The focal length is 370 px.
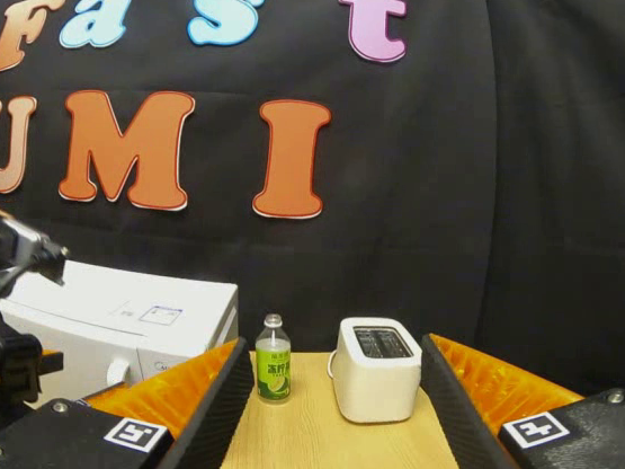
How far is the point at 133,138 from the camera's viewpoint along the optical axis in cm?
71.6

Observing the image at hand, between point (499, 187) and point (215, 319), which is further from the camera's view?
point (499, 187)

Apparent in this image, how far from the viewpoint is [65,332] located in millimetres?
348

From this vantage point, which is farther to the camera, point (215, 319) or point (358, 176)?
point (358, 176)

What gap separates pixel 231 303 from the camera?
549 millimetres

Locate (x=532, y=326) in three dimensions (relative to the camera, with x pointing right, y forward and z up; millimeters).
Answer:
(510, 710, -270)

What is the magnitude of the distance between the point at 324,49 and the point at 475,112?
431 mm

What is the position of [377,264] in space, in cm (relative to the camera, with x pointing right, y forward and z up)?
(15.2, 82.6, -8.2)

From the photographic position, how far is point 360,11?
73.2 centimetres

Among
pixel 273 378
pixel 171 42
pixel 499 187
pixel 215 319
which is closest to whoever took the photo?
pixel 215 319

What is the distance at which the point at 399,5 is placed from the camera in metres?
0.740

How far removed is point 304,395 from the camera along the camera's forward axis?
614 millimetres

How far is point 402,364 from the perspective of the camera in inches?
19.15

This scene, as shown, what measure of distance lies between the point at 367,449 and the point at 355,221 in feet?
1.786

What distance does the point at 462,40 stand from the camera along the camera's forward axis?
78.2 cm

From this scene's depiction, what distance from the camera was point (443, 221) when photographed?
2.706 ft

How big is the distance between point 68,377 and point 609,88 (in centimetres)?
114.0

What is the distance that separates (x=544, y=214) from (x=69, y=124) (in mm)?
1174

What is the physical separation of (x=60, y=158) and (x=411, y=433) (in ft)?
3.209

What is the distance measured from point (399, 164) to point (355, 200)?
143 mm

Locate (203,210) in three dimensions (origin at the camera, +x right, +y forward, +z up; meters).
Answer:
(-0.244, 0.770, 0.056)

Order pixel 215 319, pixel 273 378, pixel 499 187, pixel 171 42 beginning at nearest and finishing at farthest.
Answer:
pixel 215 319, pixel 273 378, pixel 171 42, pixel 499 187
